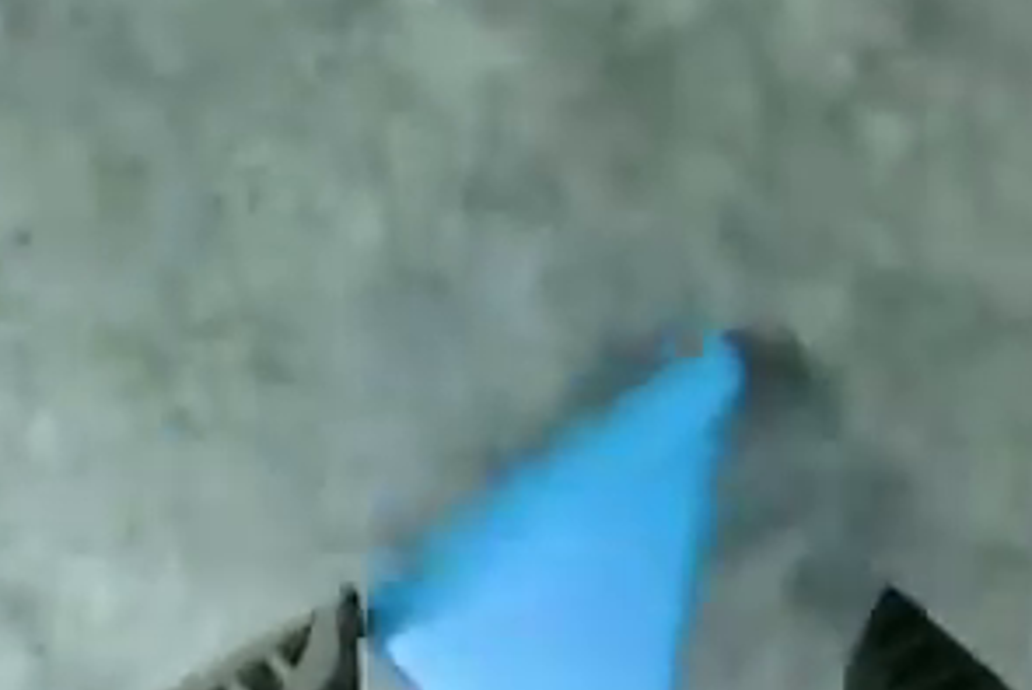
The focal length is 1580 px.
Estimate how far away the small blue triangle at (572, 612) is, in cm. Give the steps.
True size ≈ 2.3 cm
Edge pixels: (391, 576), (683, 635)
Apparent size = √((683 - 391)² + (635 - 576)²) = 298 px
Depth = focal length × true size / apparent size = 1580 × 2.3 / 298 = 12.2 cm
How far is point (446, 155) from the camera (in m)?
0.114
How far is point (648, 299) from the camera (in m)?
0.119
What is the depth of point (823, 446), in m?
0.124
